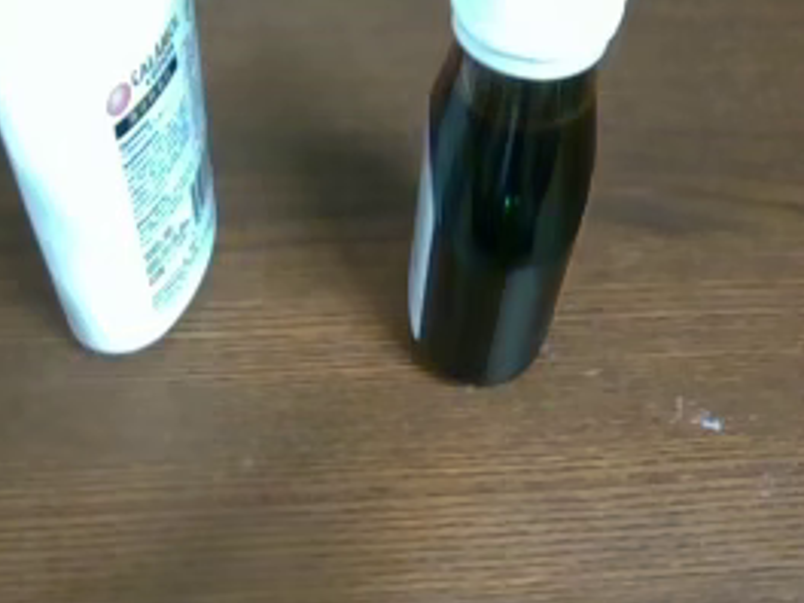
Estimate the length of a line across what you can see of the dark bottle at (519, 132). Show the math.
True span ≈ 3.2 cm
Edge pixels: (430, 115), (594, 148)
Span in the image = √((594 − 430)² + (148 − 115)²) = 167 px
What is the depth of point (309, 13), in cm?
32.2
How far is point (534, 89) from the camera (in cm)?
17.3
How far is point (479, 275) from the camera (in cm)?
20.4
